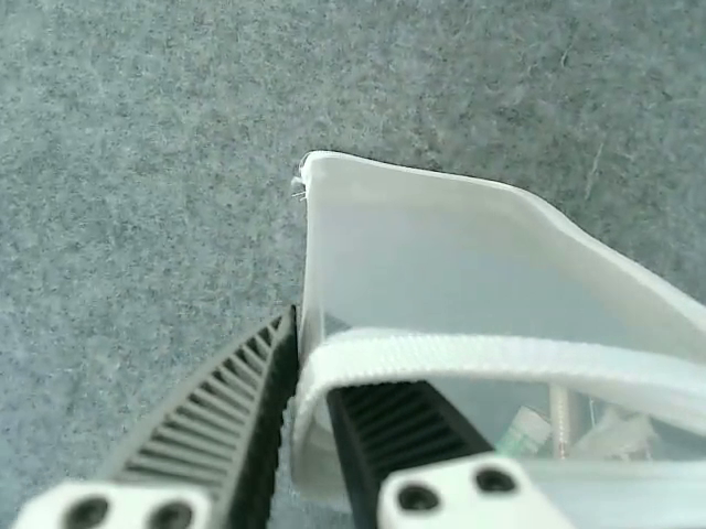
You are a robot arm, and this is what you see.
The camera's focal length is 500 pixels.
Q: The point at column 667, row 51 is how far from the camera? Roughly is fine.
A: 302 millimeters
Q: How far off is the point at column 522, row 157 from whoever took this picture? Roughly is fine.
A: 293 millimeters
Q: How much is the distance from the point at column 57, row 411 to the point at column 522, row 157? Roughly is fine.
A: 296 millimeters
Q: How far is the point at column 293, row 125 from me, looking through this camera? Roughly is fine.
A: 283 millimeters
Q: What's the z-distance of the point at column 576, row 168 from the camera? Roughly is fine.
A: 295 millimeters
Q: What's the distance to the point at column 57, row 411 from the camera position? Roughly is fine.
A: 270 millimeters
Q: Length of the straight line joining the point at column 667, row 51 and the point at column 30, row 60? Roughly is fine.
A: 371 millimeters
